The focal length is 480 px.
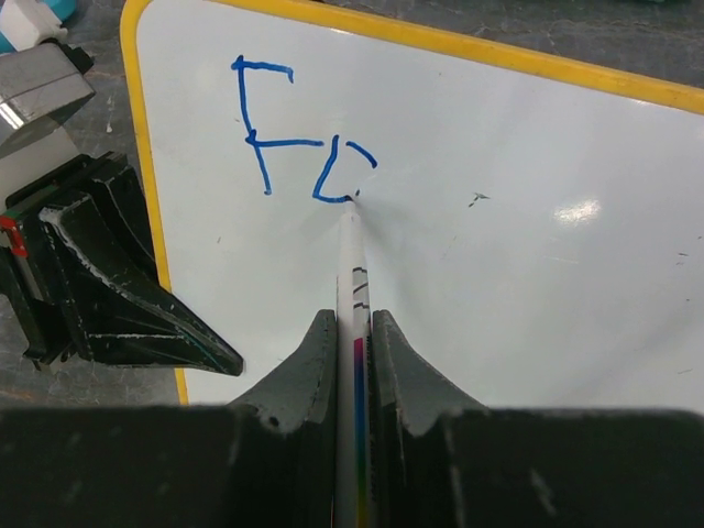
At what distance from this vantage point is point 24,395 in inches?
14.17

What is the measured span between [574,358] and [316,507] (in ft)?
0.53

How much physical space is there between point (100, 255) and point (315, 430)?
19.0 centimetres

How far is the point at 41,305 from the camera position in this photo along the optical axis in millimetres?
230

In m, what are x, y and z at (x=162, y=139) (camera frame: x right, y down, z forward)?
(-0.076, -0.050, 0.191)

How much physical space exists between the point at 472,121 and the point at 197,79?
0.10m

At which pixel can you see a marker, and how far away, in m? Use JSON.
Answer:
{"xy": [351, 259], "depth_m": 0.153}

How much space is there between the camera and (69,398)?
35.7 centimetres

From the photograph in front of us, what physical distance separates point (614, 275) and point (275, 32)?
14.4 centimetres

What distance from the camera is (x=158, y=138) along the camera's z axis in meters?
0.19

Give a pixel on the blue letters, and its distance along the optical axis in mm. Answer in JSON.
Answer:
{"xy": [252, 138], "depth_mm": 179}

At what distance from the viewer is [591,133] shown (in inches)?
5.65

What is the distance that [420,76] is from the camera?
14.9 centimetres

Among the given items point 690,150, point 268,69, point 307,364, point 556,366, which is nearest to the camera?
point 307,364

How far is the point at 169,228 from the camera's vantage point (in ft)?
0.72

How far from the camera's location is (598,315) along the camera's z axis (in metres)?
0.18

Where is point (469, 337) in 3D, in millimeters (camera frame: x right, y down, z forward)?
(52, 32, 207)

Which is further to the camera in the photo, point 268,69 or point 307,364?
point 268,69

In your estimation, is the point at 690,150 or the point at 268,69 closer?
the point at 690,150
